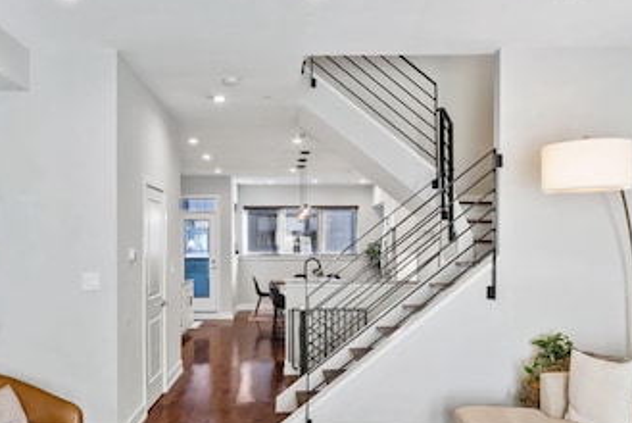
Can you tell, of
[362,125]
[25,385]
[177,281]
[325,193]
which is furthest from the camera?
[325,193]

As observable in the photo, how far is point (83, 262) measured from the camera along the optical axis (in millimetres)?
3992

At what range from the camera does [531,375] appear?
3.98 meters

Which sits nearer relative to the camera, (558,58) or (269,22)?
(269,22)

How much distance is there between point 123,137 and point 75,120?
0.36 meters

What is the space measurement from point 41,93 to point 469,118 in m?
4.04

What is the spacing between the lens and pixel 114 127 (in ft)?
13.3

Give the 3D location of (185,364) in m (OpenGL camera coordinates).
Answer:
(-1.66, -1.93, -7.09)

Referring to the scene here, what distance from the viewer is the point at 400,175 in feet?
18.6

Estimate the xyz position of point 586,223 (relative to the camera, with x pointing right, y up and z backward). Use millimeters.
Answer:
(1929, -95, -4223)

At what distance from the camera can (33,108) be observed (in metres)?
4.01

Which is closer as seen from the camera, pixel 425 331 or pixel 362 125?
pixel 425 331

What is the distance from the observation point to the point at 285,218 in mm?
12591

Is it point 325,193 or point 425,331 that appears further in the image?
point 325,193

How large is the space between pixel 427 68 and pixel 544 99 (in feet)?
6.81

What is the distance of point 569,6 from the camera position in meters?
3.52

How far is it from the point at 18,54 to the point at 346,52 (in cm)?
230

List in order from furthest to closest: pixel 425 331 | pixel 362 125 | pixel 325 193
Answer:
pixel 325 193 > pixel 362 125 > pixel 425 331

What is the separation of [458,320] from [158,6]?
2.87 metres

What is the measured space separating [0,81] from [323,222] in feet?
30.1

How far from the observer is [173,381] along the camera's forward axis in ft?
19.9

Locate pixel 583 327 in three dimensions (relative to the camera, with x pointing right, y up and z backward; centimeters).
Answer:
(190, -84, -419)

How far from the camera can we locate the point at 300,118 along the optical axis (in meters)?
6.04
